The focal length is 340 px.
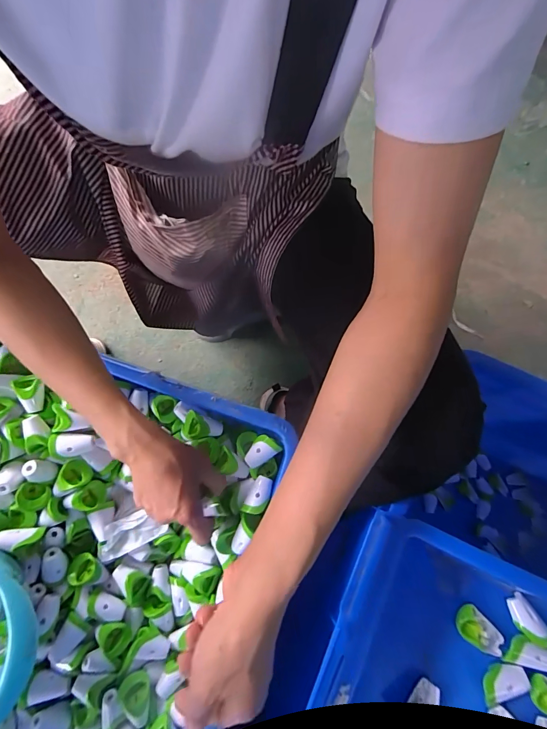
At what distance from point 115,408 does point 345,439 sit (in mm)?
226

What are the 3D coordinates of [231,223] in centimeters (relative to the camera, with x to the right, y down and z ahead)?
(-5.2, -17.6, 42.2)

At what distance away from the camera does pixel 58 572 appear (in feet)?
1.320

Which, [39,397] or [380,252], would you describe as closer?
[380,252]

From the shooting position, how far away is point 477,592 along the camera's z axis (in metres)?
0.358

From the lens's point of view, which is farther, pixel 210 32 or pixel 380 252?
pixel 380 252

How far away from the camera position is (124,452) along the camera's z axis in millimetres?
336

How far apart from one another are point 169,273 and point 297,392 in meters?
0.262

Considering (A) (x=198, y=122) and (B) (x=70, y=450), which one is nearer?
(A) (x=198, y=122)

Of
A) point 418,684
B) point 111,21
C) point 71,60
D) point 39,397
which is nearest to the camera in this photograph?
point 111,21

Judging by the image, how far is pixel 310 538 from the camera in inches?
8.67

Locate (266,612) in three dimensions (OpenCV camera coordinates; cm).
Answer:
(-0.4, 15.3, 20.9)

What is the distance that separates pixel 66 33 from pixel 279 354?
64.1 centimetres

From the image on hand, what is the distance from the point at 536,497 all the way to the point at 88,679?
0.828 metres

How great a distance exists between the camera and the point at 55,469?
0.411 meters

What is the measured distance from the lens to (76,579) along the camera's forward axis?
406 mm

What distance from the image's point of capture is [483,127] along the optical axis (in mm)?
171

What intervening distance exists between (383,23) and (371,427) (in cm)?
22.4

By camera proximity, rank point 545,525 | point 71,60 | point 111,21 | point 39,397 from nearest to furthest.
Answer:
point 111,21 → point 71,60 → point 39,397 → point 545,525

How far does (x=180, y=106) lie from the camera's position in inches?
8.65

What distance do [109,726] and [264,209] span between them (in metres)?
0.612

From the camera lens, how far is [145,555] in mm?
431

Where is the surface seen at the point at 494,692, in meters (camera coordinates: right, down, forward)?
(0.212, 0.316, 0.326)
